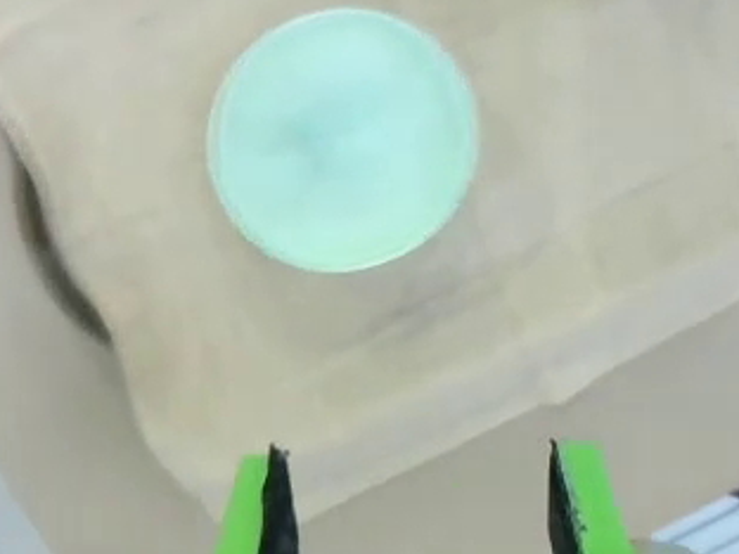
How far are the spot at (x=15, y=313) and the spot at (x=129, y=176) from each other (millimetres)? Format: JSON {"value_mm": 106}
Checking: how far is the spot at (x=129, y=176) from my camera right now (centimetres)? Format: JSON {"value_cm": 42.8}
